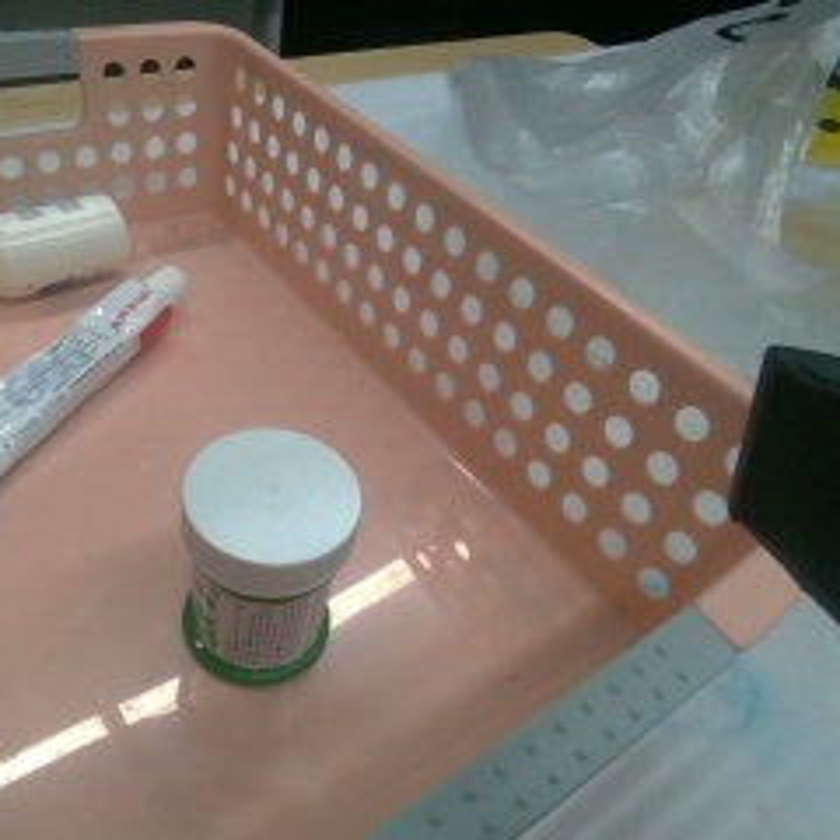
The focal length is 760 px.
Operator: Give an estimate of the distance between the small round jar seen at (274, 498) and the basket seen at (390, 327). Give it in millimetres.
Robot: Around 123 millimetres.
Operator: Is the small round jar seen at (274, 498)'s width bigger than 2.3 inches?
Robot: no
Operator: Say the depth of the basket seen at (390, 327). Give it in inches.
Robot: Estimated at 11 inches.
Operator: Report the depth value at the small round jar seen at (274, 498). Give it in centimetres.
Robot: It's 17 centimetres away.
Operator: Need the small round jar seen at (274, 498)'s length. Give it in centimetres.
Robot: 7 centimetres or so.
